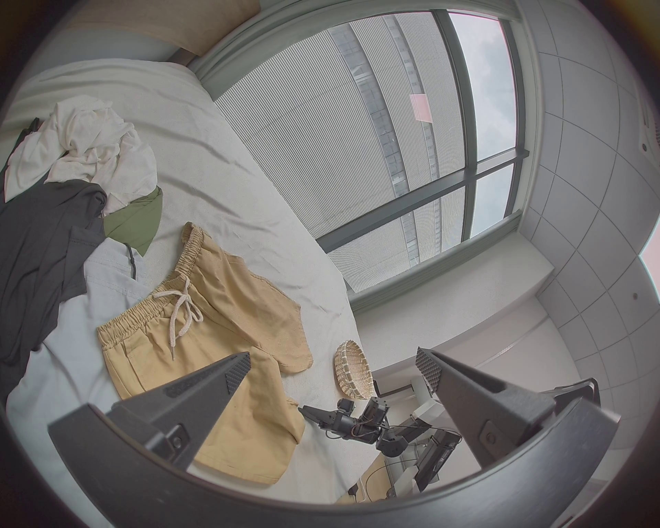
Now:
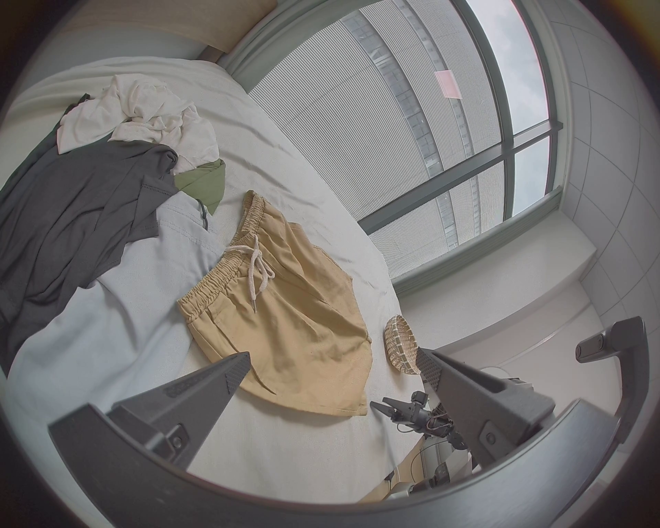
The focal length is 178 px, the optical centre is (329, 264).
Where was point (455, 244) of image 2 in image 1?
[416, 259]
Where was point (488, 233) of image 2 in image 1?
[447, 252]
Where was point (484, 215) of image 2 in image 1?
[445, 234]
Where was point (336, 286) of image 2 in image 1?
[279, 320]
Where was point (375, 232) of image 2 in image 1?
[336, 249]
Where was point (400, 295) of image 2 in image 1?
[358, 312]
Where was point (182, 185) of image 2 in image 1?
[111, 228]
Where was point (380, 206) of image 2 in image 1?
[340, 225]
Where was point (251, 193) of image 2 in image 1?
[189, 225]
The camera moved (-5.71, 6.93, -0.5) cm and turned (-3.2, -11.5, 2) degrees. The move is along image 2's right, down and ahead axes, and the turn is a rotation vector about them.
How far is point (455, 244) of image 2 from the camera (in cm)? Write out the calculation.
In image 1: (416, 259)
Lens distortion: too large to triangulate
Estimated depth ≈ 177.4 cm
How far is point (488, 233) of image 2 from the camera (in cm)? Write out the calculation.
In image 1: (447, 252)
Lens distortion: too large to triangulate
Estimated depth ≈ 154.8 cm
